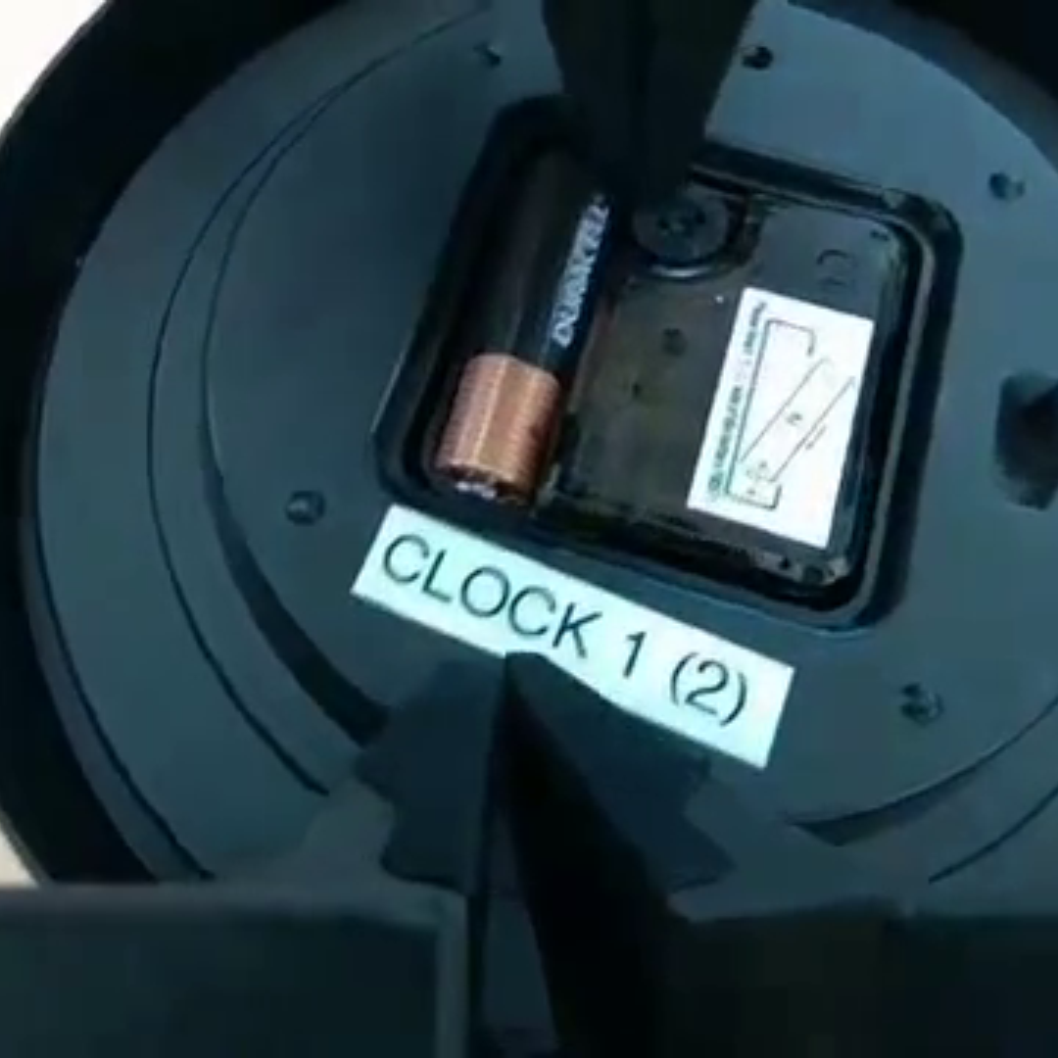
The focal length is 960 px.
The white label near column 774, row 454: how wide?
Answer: 2.1 cm
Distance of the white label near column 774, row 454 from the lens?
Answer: 14.3 cm
